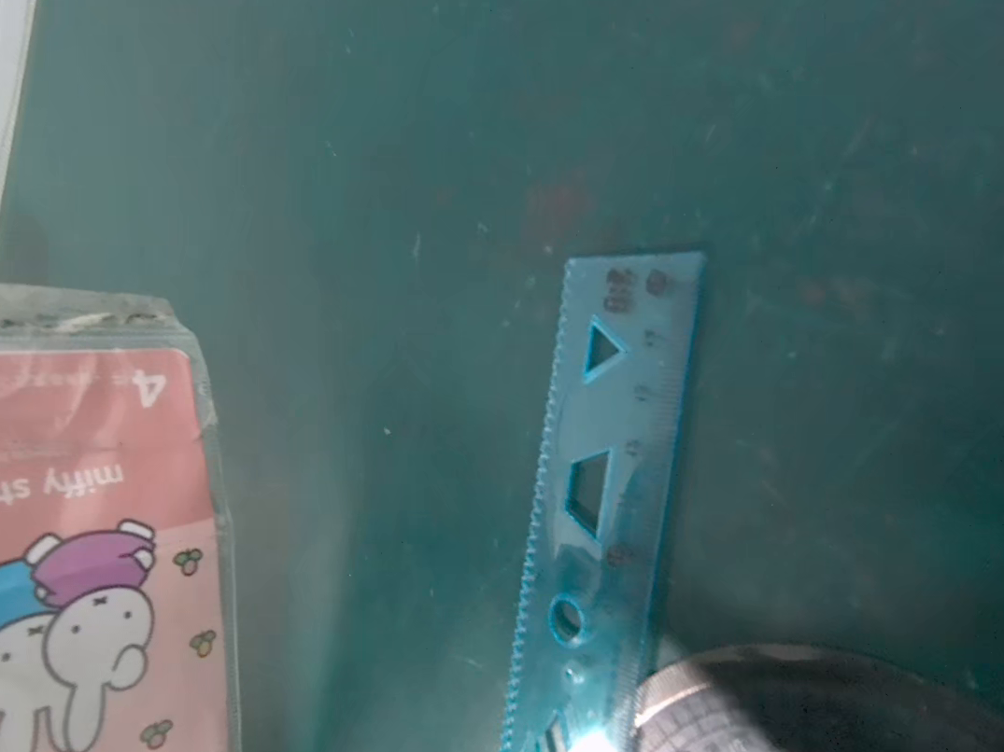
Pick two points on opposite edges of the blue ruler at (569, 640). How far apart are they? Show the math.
Actual size ≈ 3.1 cm
Edges: (515, 633), (651, 651)
Size in the image = √((651 - 515)² + (651 - 633)²) = 137 px
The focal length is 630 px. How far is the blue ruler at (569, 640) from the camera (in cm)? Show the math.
Depth = focal length · actual size / size in the image = 630 · 3.1 / 137 = 14.3 cm
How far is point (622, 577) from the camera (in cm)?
13.0
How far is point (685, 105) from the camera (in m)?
0.126
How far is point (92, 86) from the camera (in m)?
0.323
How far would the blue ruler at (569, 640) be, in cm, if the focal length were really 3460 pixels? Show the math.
Depth = focal length · actual size / size in the image = 3460 · 3.1 / 137 = 78.3 cm
